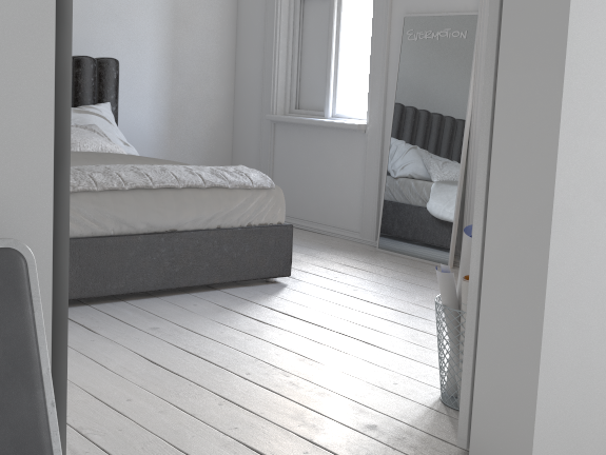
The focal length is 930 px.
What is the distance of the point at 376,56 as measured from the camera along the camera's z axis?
624 centimetres

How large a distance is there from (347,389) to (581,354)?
98cm

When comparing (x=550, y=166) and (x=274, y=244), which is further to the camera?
(x=274, y=244)

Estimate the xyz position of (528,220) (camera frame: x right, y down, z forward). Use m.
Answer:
(0.60, -0.02, 2.46)

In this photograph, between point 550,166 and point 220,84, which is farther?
point 220,84

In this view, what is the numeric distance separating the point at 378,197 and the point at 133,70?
2170mm

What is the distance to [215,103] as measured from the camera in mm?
7559

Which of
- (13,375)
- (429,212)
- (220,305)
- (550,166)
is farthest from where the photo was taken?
(429,212)

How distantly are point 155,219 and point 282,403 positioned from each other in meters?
1.59

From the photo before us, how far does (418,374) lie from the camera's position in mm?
3498

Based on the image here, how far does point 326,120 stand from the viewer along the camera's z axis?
6600mm

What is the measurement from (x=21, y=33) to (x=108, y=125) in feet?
15.7

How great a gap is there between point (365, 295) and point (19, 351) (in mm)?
3474

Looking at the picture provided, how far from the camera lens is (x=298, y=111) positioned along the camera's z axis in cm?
714

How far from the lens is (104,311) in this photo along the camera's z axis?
14.0 feet

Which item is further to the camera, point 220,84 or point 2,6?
point 220,84

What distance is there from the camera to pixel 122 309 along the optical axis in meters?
4.32

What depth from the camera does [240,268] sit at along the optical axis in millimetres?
4833

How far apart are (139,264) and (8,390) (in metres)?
3.09

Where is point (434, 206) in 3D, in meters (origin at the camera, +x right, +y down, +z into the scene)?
(0.82, -0.13, 5.76)

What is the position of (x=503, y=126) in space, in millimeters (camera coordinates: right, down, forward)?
(546, -275, 2515)

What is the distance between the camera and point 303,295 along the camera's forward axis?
4.75 m

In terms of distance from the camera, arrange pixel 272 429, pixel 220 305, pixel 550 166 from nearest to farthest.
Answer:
pixel 550 166 → pixel 272 429 → pixel 220 305
